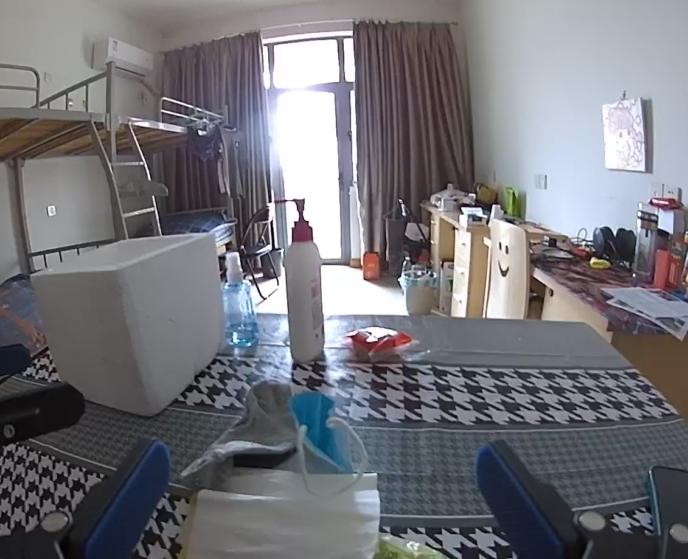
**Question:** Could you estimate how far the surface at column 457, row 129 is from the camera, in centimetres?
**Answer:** 353.1

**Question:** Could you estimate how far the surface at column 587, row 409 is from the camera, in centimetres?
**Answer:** 32.9

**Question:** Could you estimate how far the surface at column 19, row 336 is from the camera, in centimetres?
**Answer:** 97.8

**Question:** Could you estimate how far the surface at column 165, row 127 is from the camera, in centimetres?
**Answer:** 235.5

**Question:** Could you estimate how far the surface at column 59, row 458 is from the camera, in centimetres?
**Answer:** 25.0

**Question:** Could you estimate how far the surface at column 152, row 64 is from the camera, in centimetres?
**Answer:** 321.7

